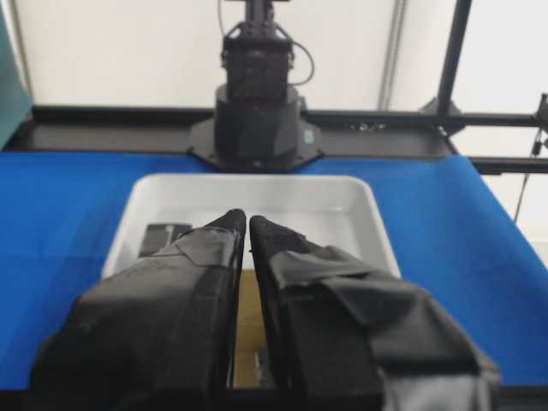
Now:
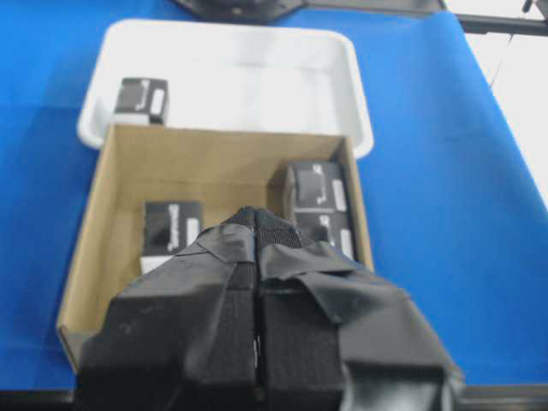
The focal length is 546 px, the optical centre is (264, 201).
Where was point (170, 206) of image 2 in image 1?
hidden
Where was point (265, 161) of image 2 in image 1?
hidden
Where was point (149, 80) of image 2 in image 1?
[173, 226]
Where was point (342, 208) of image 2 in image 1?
hidden
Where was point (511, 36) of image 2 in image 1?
[526, 176]
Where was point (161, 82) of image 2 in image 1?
[185, 226]
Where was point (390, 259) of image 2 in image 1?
hidden
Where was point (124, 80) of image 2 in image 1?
[149, 226]
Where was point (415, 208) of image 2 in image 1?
hidden
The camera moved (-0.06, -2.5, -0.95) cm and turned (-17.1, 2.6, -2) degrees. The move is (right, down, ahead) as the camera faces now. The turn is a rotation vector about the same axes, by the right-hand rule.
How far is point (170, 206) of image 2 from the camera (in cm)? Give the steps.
Same point in image 1: hidden, so can't triangulate
Depth: about 47.0 cm
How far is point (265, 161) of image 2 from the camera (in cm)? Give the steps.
Same point in image 1: hidden, so can't triangulate
Depth: about 53.5 cm
